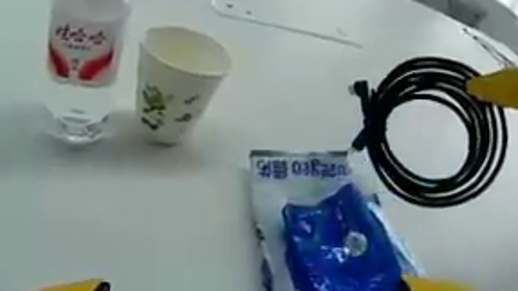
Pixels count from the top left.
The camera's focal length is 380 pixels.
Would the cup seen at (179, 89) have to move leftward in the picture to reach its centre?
No
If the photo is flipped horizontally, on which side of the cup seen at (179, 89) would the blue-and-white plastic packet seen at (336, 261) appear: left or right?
Left
